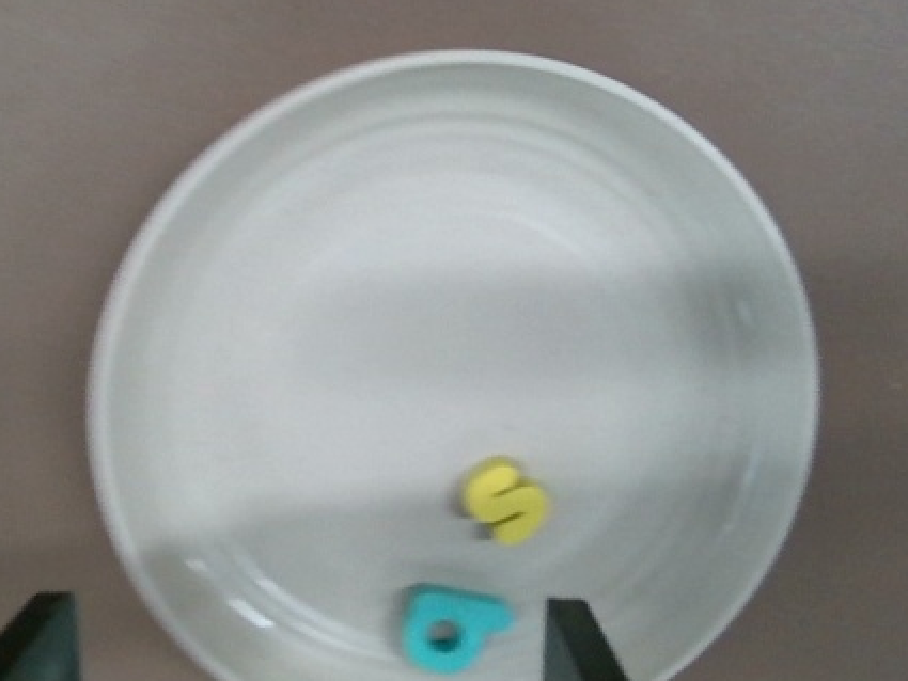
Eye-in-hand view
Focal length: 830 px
- How far apart are the jaw tips and the beige plate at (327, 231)? (Unit: mm)
- I estimate 107 mm.
